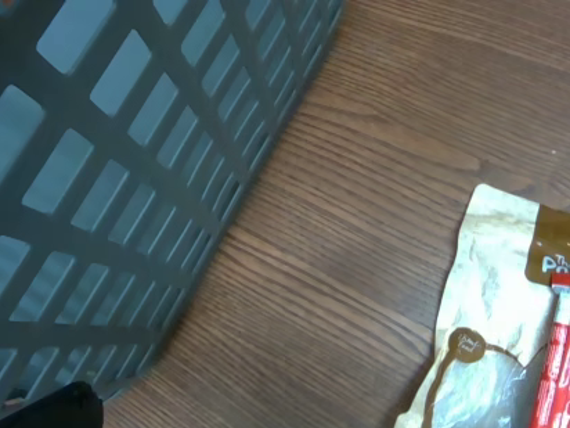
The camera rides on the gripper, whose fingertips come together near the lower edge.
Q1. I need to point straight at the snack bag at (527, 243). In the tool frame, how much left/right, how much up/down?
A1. The gripper should go 12.8 cm right and 5.1 cm down.

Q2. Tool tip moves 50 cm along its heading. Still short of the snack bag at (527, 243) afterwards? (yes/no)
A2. No.

